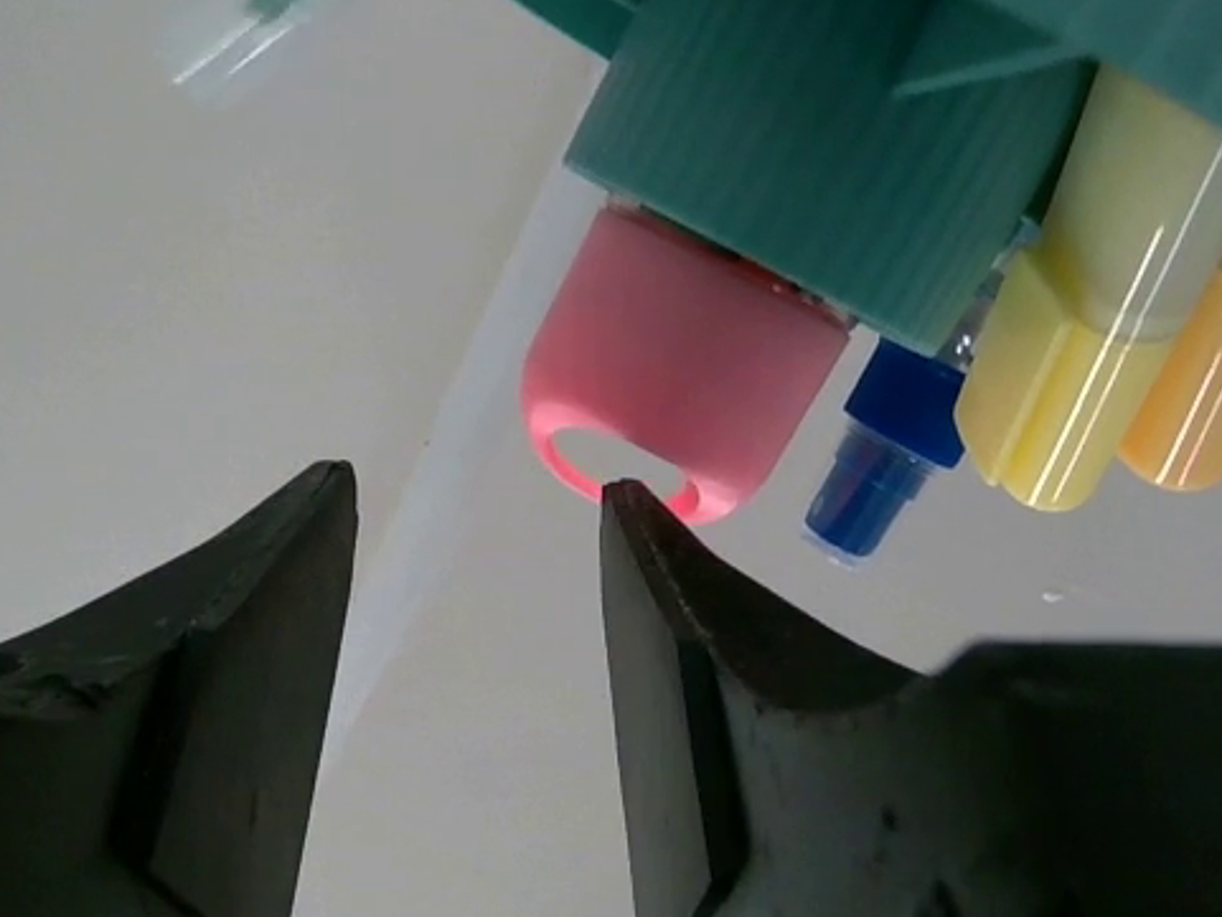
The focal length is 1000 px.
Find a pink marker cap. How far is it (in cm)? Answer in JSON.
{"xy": [679, 351], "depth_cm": 13.5}
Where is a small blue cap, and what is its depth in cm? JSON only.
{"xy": [900, 438], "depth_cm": 17.2}
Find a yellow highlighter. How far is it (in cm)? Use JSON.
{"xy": [1098, 301], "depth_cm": 12.7}
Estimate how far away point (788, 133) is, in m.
0.119
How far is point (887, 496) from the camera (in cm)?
17.7
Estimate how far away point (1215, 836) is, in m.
0.030
